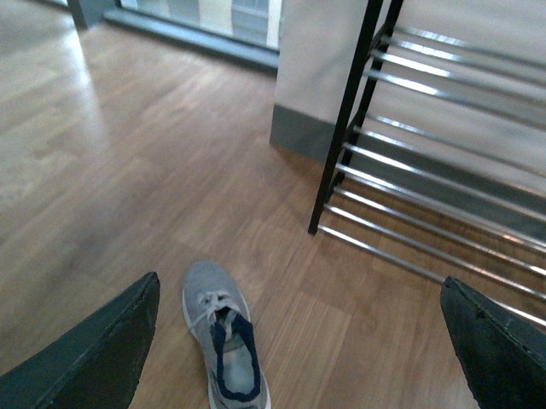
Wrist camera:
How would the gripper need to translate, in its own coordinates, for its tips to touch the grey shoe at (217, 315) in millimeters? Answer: 92 millimeters to the left; 317 millimeters down; 277 millimeters forward
